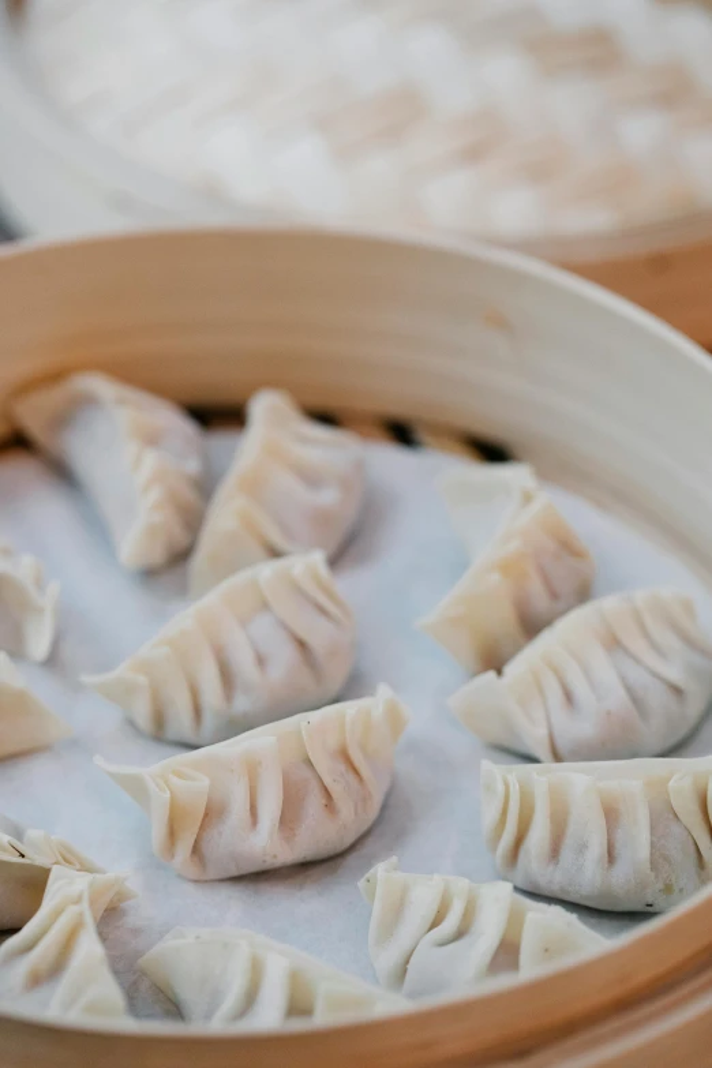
For this photo, is the white dough wrapper at (270, 790) or pixel (42, 517) closer to the camera?
white dough wrapper at (270, 790)
What's the camera's distance to pixel (261, 592), in cm?
56.8
Let me know the depth of pixel (34, 431). Use cm.
64.2
i need the depth for pixel (363, 641)
Use cm.
58.9
Length of the straight line joining pixel (42, 517) and the white dough wrapper at (270, 790), in cm?
15.1
